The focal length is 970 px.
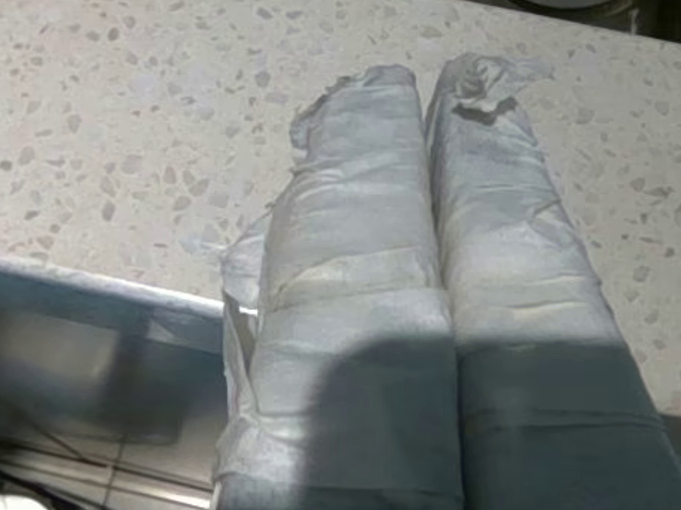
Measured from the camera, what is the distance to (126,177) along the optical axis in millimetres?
230

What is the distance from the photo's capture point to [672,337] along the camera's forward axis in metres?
0.229

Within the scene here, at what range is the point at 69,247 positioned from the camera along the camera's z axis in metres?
0.225

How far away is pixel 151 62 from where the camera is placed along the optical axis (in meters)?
0.238

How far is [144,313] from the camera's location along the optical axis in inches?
9.11

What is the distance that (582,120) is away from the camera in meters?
0.244

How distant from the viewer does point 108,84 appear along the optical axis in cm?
23.6

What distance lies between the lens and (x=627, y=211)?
0.238 m

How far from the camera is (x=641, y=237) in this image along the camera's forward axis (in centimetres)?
23.6
